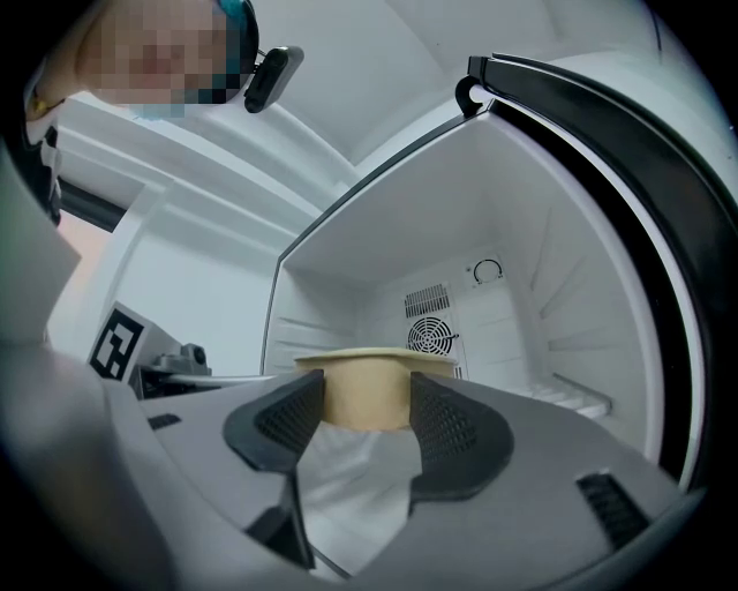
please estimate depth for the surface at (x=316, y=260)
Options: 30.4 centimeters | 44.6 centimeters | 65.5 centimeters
30.4 centimeters
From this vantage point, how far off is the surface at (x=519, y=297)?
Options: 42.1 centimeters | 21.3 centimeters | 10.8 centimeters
21.3 centimeters
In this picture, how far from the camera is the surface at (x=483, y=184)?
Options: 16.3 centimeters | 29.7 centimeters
16.3 centimeters
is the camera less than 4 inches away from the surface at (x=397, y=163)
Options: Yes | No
No
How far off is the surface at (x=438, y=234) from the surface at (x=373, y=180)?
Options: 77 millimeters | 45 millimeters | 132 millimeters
132 millimeters
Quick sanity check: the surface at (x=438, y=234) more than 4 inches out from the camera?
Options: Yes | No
Yes
